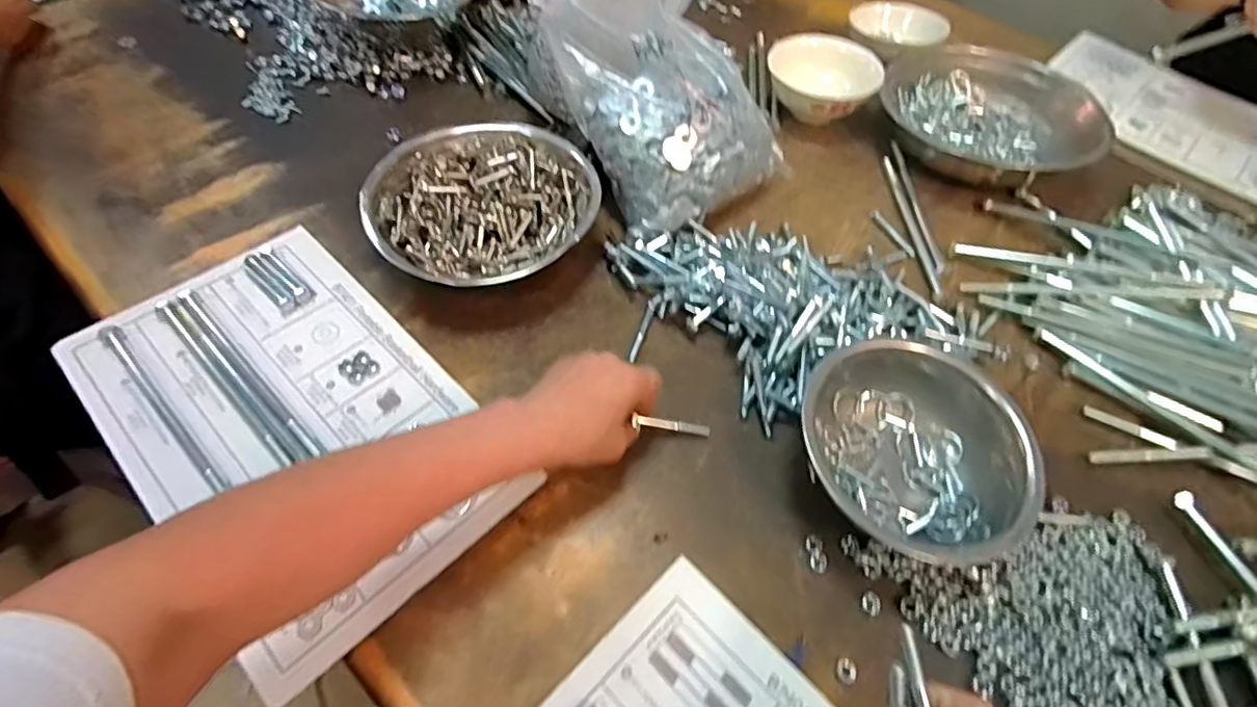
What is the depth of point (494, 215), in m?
0.558
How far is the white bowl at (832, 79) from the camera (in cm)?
77.6
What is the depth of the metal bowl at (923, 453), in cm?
46.8
